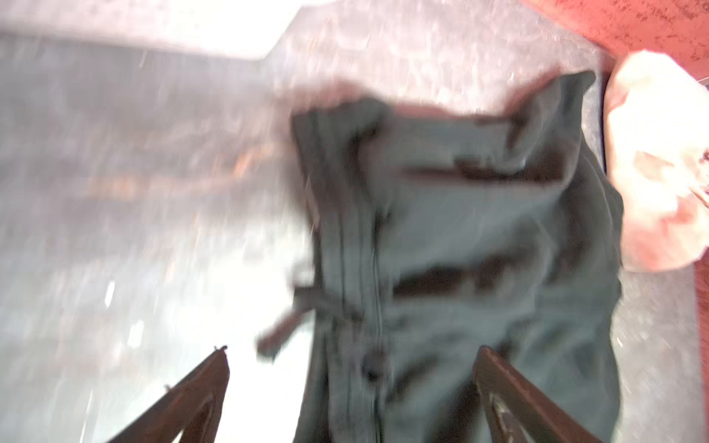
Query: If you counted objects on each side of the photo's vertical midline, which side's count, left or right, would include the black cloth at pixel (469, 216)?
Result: right
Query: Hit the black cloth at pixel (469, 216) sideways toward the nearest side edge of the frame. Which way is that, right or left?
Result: right
